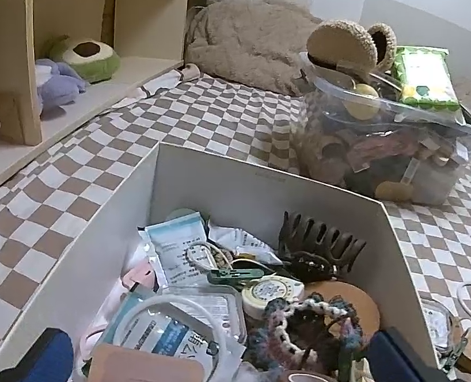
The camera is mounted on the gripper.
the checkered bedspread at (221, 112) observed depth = 81.4 cm.
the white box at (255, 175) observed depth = 38.4 cm.
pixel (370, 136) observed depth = 57.1 cm.
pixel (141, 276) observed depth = 30.5 cm.
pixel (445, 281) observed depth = 45.2 cm.
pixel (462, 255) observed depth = 51.6 cm.
